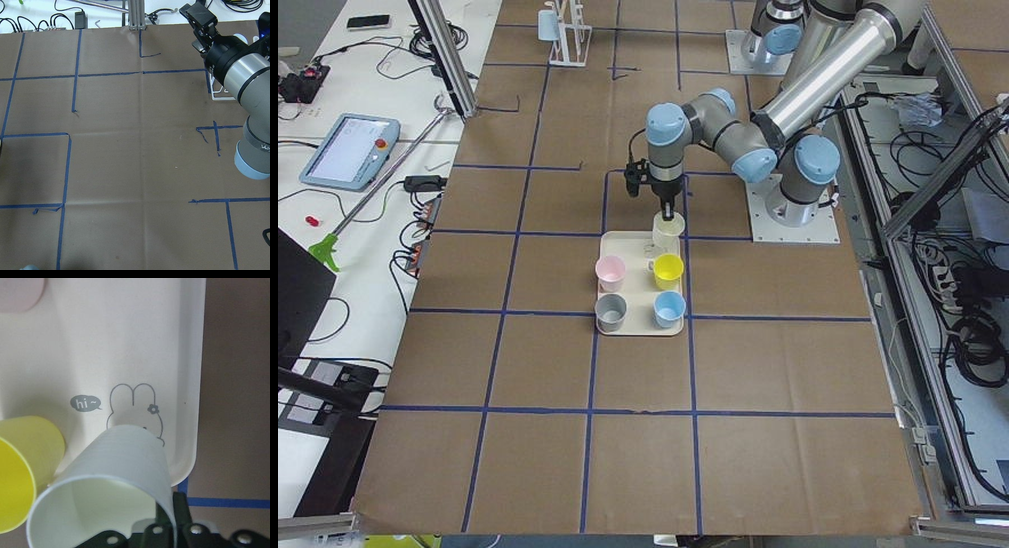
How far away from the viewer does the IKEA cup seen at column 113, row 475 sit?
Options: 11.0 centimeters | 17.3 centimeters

11.0 centimeters

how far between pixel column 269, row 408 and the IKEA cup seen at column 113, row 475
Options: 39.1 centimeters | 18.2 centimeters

18.2 centimeters

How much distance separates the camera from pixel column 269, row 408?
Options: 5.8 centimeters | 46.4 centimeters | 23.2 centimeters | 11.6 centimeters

23.2 centimeters

